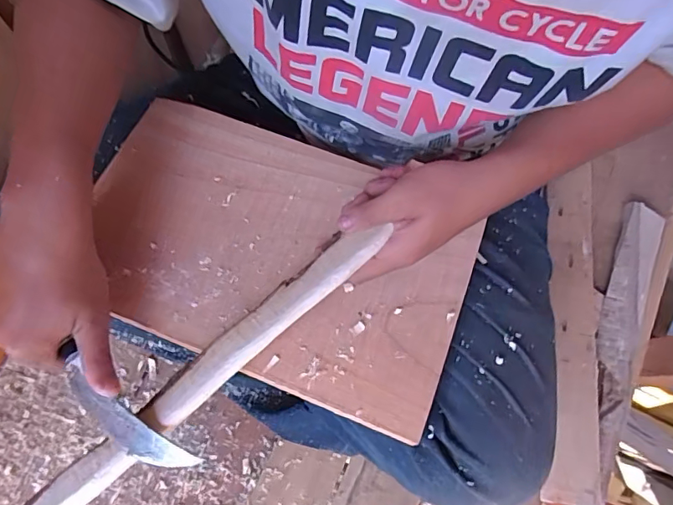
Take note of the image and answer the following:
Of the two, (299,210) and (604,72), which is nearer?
(604,72)

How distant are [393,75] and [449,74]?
0.039 meters

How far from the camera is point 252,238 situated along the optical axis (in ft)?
1.329

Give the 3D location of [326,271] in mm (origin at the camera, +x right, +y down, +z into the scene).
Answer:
(-8, 14, 353)

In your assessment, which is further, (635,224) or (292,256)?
(635,224)

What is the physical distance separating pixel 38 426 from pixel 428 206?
517mm

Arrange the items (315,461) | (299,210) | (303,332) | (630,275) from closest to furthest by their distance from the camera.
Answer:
(303,332) → (299,210) → (315,461) → (630,275)

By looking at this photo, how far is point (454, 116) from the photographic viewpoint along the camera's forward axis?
0.359 meters

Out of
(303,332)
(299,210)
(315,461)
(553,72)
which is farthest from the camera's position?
(315,461)

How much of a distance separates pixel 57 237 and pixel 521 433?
355 millimetres

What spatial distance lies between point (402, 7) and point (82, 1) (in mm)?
219

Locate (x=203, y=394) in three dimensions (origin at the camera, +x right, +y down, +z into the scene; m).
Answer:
(-0.091, 0.098, 0.332)

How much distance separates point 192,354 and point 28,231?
0.754 feet

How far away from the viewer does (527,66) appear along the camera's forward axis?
0.991ft

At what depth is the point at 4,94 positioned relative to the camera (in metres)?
0.421

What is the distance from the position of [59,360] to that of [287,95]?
10.58 inches

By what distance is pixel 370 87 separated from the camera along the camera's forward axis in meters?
0.361

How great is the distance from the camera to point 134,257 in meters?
0.395

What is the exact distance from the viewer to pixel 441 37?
0.302 meters

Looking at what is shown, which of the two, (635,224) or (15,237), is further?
(635,224)

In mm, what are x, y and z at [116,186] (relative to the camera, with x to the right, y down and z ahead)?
(-192, -58, 421)

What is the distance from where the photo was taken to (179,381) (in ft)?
1.114

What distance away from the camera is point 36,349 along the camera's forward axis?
1.035 feet
